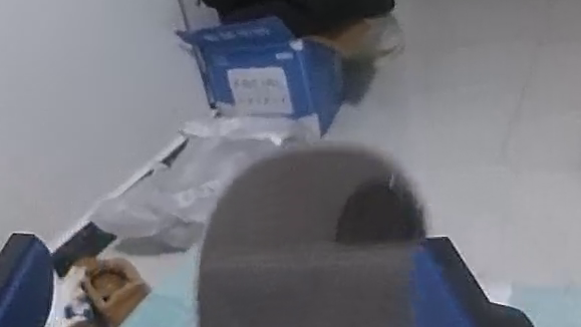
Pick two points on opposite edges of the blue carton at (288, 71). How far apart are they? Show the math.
Real span ≈ 38.9 cm
Edge pixels: (193, 53), (342, 82)
Span in pixels = √((342 − 193)² + (82 − 53)²) = 152 px
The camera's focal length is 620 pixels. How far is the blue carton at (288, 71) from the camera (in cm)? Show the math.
Depth = focal length × real span / span in pixels = 620 × 38.9 / 152 = 158.7 cm
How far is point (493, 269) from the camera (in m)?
0.959
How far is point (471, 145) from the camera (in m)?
1.324
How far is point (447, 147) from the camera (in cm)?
134.1
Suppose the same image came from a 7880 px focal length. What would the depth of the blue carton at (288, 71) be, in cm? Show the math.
Depth = focal length × real span / span in pixels = 7880 × 38.9 / 152 = 2016.7 cm
